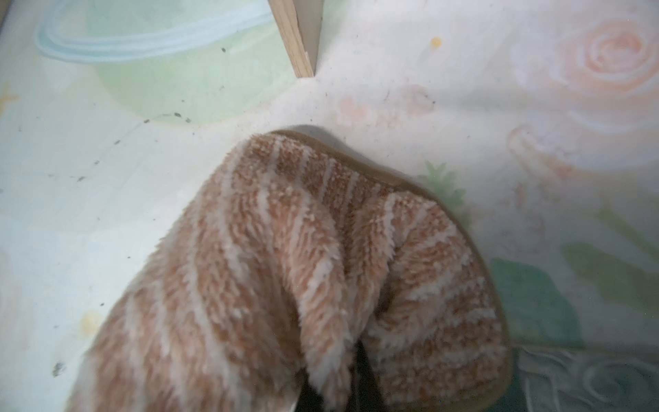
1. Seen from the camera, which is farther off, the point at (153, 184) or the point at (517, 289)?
The point at (153, 184).
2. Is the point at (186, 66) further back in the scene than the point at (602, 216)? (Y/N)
Y.
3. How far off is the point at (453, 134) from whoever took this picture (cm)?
12 cm.
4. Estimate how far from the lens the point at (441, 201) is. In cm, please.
12 cm.
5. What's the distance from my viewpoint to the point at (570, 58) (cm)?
12 cm.
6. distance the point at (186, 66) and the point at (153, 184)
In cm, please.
8 cm.
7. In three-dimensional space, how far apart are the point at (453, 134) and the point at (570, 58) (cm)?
7 cm.
